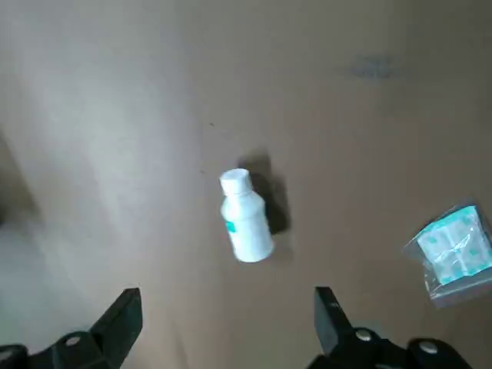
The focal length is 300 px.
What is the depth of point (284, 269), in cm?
39.7
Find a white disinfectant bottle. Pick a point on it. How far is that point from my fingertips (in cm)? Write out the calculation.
Where the fingertips would meet: at (230, 290), depth ≈ 15.6 cm
White disinfectant bottle: at (243, 207), depth ≈ 31.8 cm
Ahead = object depth - fingertip depth = 31.8 - 15.6 = 16.2 cm
Right of the fingertips ≈ 0.5 cm
Down from the fingertips ≈ -3.2 cm
Distance = √(ahead² + right² + down²) = √(16.2² + 0.5² + (-3.2)²) = 16.5 cm
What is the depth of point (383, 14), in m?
0.26
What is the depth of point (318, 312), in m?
0.13
